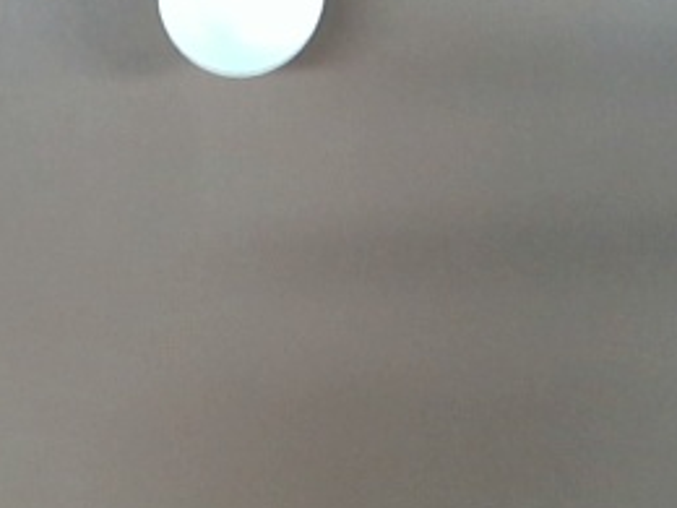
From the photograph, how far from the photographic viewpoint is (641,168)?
59.1 cm

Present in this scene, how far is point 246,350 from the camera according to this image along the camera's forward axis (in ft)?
1.930

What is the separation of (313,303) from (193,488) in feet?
0.443

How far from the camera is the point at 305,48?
0.553 m

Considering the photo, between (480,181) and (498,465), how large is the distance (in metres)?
0.173

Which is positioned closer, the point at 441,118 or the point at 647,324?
the point at 441,118

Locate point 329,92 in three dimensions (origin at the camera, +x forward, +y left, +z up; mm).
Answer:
(560, 6, 89)

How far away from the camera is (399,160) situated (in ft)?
1.881

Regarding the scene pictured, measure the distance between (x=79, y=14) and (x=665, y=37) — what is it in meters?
0.320

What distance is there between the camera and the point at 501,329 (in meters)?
0.603

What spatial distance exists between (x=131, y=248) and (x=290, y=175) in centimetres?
9.9

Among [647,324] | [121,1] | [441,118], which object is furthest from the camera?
[647,324]

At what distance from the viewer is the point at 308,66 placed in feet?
1.822

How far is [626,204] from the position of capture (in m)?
0.595

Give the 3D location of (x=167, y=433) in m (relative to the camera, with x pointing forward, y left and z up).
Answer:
(0.594, 0.102, -0.107)

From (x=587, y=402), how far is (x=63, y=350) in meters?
0.310

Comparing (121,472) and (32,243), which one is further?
(121,472)

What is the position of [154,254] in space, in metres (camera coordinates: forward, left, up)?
(0.569, 0.105, 0.000)

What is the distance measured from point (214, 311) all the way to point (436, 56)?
7.45 inches

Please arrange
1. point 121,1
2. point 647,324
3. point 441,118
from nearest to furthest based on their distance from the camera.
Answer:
point 121,1 → point 441,118 → point 647,324

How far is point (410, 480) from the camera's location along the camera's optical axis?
24.36 inches

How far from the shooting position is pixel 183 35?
1.523 ft
